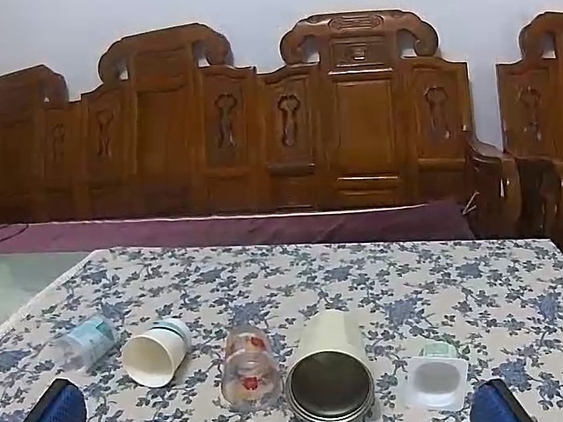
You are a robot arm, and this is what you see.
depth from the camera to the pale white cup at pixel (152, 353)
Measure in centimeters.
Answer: ~58.5 cm
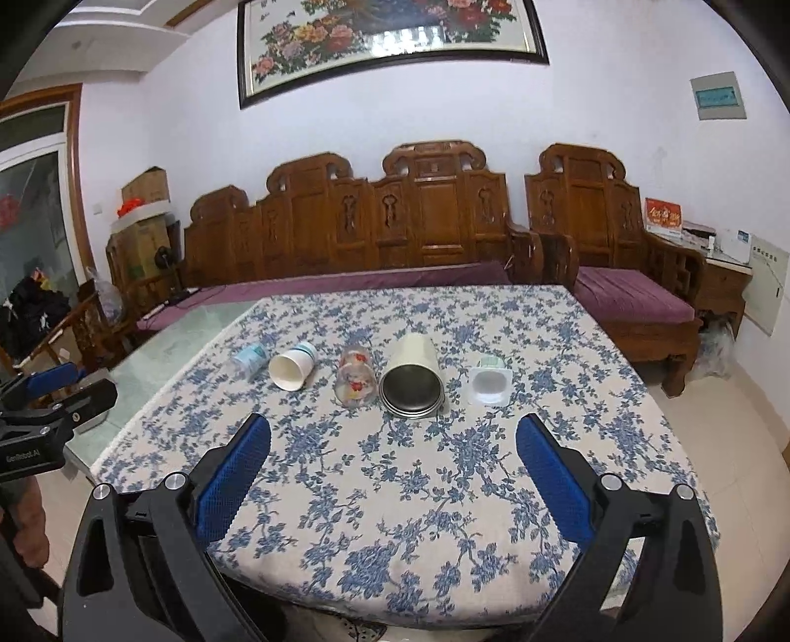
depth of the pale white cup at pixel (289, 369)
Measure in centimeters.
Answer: ~50.8 cm
